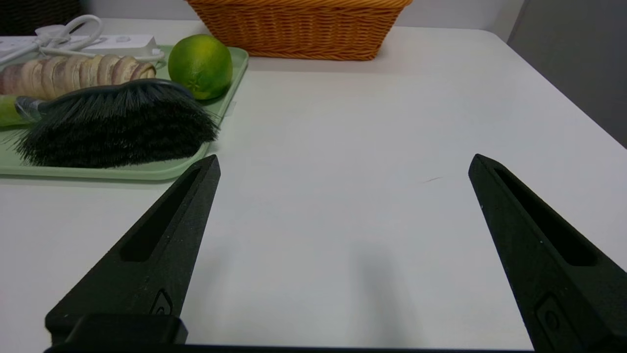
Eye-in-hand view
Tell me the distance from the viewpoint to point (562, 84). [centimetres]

74.3

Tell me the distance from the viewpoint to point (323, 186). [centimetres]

25.3

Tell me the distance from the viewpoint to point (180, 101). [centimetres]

26.1

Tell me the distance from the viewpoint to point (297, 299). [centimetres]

18.6

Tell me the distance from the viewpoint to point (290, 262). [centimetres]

20.3

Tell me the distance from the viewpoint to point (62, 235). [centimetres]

21.5

